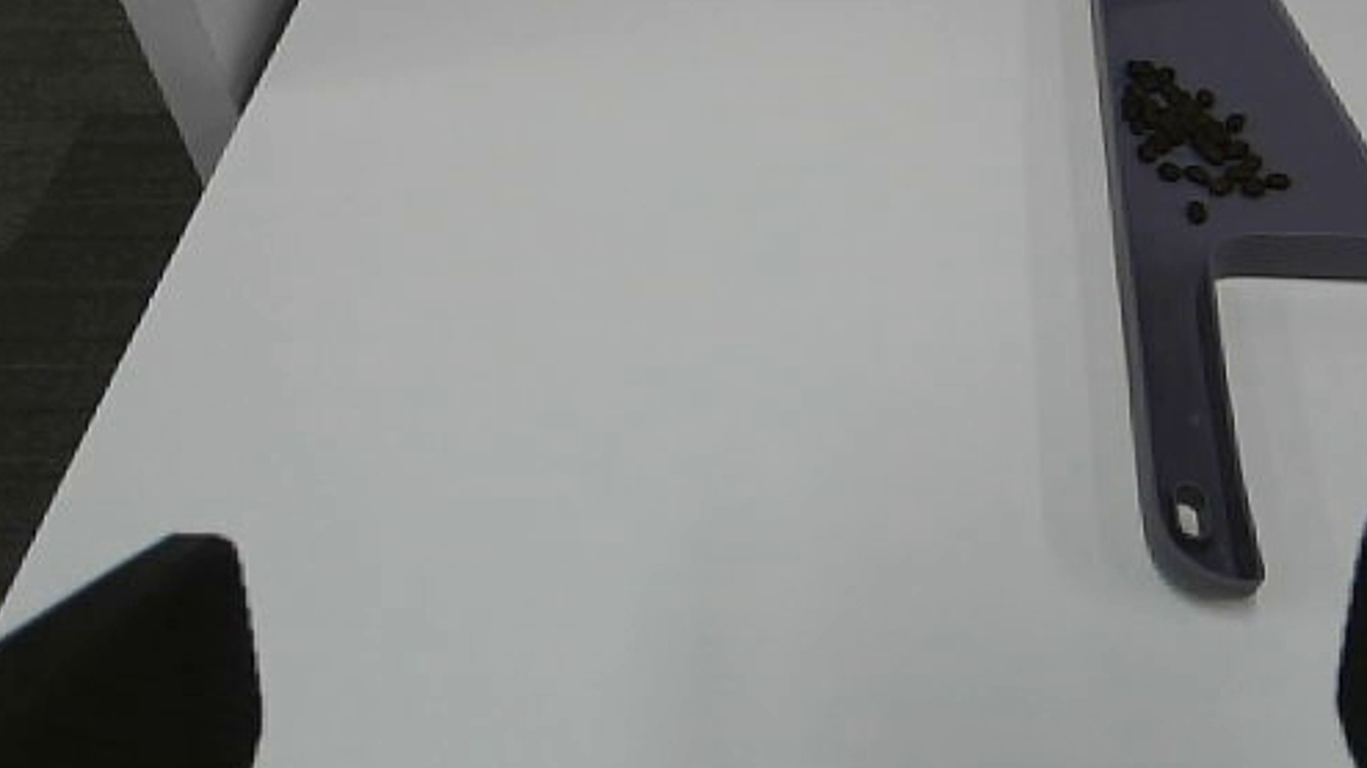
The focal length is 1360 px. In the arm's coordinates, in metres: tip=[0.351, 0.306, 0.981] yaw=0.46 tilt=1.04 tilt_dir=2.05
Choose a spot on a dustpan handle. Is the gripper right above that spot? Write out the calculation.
Dustpan handle: at (1202, 473)
Going straight down, the gripper lands: below the picture
Gap right in the picture ≈ 0.123 m
Gap up in the picture ≈ 0.160 m
Picture right, in the arm's axes = (cos(yaw), sin(yaw)) = (cos(0.46), sin(0.46)) = (0.896, 0.444)
Picture up, in the arm's axes = (-sin(yaw), cos(yaw)) = (-0.444, 0.896)
Move = gap right × picture right + gap up × picture up = 0.123 × (0.896, 0.444) + 0.160 × (-0.444, 0.896) = (0.039, 0.198) m
Goal = tip + move = (0.351, 0.306) + (0.039, 0.198) = (0.390, 0.504) m
Length of the move = √(0.039² + 0.198²) = 0.202 m
Lined up (within 0.02 m)? 0.202 ≥ 0.02, so no
